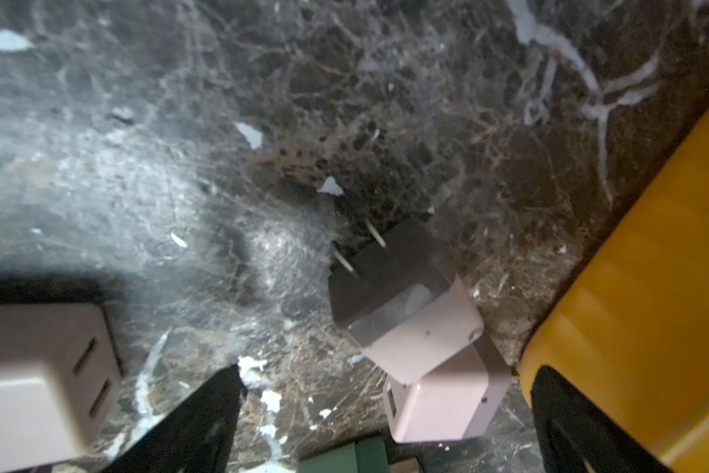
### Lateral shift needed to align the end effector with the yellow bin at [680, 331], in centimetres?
10 right

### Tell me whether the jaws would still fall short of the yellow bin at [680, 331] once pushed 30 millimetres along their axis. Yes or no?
No

